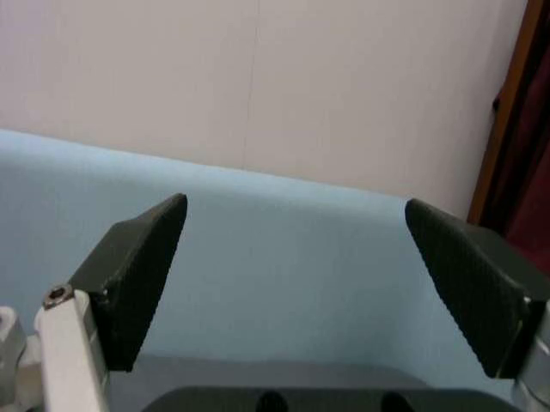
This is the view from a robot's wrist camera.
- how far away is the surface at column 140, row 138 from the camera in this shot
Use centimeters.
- Roughly 39.1 cm.
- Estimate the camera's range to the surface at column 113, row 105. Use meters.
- Roughly 0.395 m from the viewpoint.
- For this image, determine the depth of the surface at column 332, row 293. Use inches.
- Maybe 14.9 in.
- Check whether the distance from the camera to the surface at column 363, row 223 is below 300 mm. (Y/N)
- N
